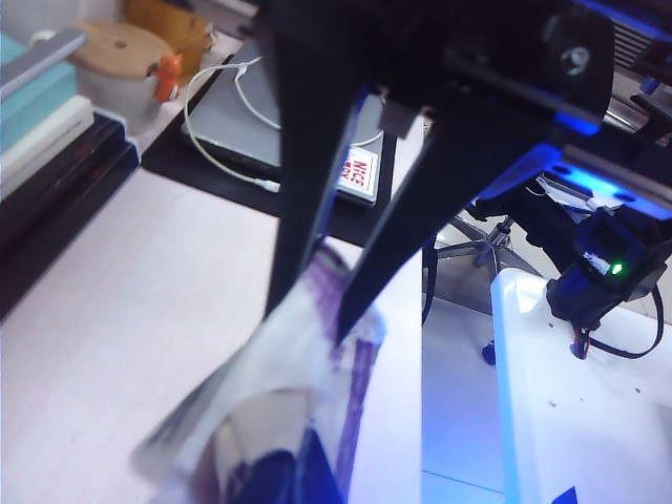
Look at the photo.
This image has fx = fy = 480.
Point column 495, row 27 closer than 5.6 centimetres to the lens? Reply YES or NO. NO
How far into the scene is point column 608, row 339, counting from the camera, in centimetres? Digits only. 54.2
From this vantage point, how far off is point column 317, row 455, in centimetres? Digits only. 8.5
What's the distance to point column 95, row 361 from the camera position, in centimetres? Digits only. 33.6
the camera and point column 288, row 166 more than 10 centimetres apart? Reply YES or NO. YES
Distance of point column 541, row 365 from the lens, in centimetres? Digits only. 48.2
